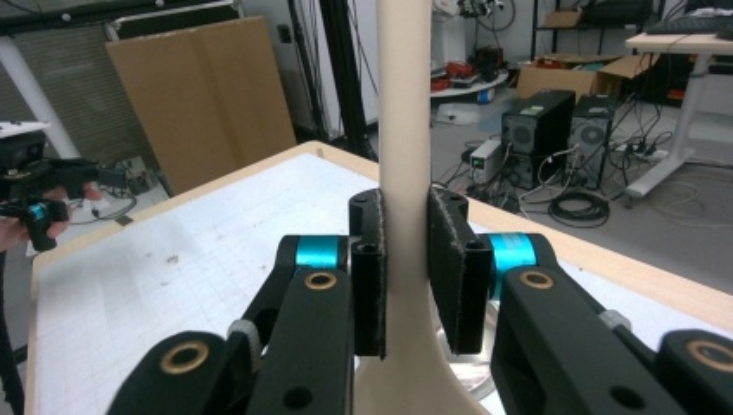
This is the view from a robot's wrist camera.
1. distance from camera to pixel [66, 80], in centimetres?
206 cm
2. How far away does pixel [121, 130] sit from the point where this was shot, in centimetres?
230 cm
3. Okay, pixel [280, 108] versus pixel [152, 293]: which one's closer to the camera?
pixel [152, 293]
4. For this image, determine the depth of pixel [265, 121]. Give it in centimetres.
215 cm
5. Camera-wise, pixel [182, 16] or pixel [491, 89], which is closer?
pixel [182, 16]
6. Tell me the distance between pixel [491, 89] and pixel [152, 293]. Give it in centimetres.
299 cm
